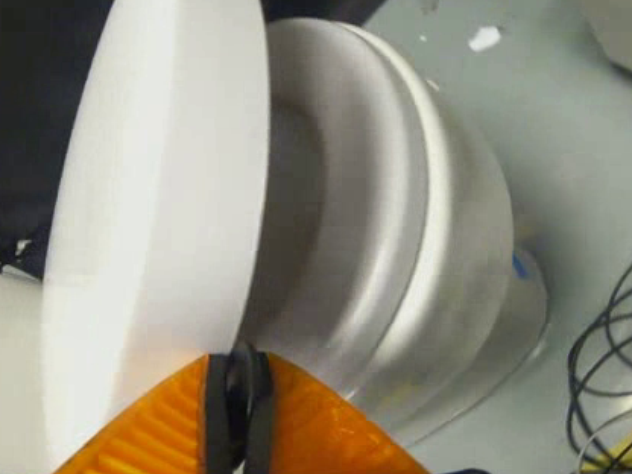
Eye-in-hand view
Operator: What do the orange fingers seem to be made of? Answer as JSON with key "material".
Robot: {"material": "plastic"}
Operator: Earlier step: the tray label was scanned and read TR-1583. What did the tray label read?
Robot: The tray label read TR-1583.
Operator: Which one is farther, camera-wise: pixel 391,15 or the pale floor at 584,125?
Robot: My answer is pixel 391,15.
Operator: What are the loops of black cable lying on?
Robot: The black cable is lying on the grey floor.
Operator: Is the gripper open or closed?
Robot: The gripper looks closed, with its finger tips together.
